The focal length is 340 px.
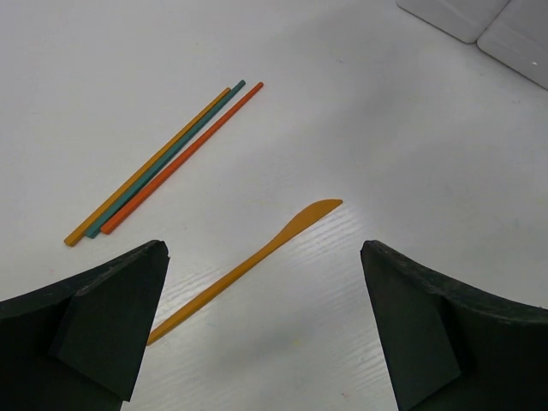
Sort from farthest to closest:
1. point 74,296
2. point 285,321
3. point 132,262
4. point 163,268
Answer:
point 285,321, point 163,268, point 132,262, point 74,296

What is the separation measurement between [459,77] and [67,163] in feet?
1.201

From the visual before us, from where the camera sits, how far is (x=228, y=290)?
25.2cm

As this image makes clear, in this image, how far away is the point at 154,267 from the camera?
133 millimetres

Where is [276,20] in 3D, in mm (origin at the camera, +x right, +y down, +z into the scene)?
(1, -188, 330)

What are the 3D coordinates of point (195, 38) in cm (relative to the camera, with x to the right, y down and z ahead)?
(-7.7, -16.4, 31.7)

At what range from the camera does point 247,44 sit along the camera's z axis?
1.047ft

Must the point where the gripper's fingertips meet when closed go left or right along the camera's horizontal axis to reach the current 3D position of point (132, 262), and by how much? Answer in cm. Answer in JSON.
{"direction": "left", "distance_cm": 4.3}

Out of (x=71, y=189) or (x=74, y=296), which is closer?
(x=74, y=296)

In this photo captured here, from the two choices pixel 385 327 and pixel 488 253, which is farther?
pixel 488 253

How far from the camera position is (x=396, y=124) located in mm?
304

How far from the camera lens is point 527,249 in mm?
277

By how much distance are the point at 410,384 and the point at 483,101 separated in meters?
0.313

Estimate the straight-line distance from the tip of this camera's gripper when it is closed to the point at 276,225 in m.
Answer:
0.120

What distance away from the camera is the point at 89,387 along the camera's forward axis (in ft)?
0.287

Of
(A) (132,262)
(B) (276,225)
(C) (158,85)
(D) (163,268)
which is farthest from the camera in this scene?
(C) (158,85)

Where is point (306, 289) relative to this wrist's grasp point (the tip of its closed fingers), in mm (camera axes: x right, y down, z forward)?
(29, 44, 107)

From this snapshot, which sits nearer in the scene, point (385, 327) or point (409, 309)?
point (409, 309)

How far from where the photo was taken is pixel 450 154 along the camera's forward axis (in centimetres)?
29.9

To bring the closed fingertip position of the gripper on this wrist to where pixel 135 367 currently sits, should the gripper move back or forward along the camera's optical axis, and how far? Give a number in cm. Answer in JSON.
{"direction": "back", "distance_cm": 3.4}

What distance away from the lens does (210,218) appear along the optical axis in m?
0.267

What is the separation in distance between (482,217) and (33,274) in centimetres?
36.0

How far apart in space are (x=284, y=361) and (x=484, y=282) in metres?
0.171

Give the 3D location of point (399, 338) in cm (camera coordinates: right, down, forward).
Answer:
(3.9, 4.0, 10.5)

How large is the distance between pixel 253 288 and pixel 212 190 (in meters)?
0.086

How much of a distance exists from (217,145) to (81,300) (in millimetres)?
218

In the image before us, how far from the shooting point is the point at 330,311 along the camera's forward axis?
9.95 inches
